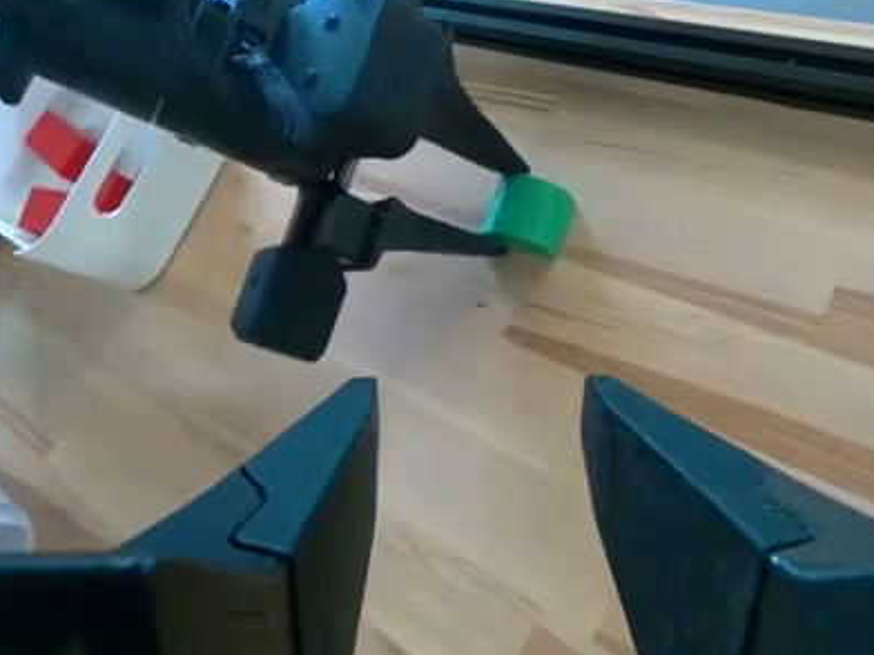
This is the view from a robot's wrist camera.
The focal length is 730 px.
Query: If x-coordinates increased from the right edge toward the left edge, would the small green round block located at column 531, row 212 have a higher x-coordinate than the red block located at column 61, row 145?
Result: no
Query: With equal real widths, which would appear narrower in the image: the small green round block located at column 531, row 212 or the red block located at column 61, row 145?
Result: the red block
Query: Which statement about distance from the camera is true: the small green round block located at column 531, row 212 is nearer or the red block located at column 61, row 145 is nearer?
Result: the small green round block is nearer
Query: If the red block located at column 61, row 145 and the small green round block located at column 531, row 212 were swept leftward together in the camera's view, which of the small green round block located at column 531, row 212 or the red block located at column 61, row 145 would be at the back, liable to be bumped from behind?
Result: the small green round block
